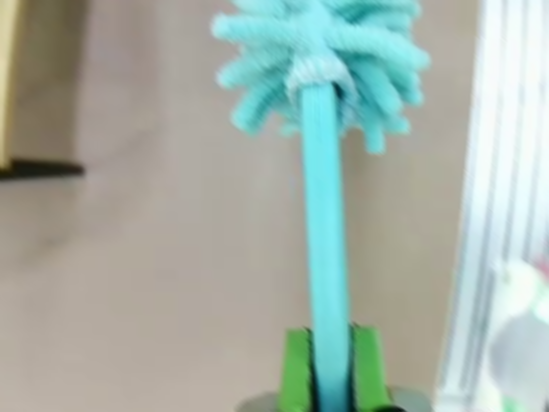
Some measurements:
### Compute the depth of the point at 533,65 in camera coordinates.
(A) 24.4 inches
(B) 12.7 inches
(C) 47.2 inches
A

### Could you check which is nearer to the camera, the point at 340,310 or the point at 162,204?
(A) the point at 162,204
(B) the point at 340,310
B

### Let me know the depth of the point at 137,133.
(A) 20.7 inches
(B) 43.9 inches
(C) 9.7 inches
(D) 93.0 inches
A

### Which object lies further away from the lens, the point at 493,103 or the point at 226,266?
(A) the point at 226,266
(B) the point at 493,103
B

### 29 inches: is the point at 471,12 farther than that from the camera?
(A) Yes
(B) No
B

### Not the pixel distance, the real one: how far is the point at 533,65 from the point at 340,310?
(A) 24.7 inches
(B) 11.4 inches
A

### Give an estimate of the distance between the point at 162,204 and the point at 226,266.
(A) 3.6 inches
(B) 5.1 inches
A

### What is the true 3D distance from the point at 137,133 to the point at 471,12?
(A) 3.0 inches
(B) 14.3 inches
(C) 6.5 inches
B

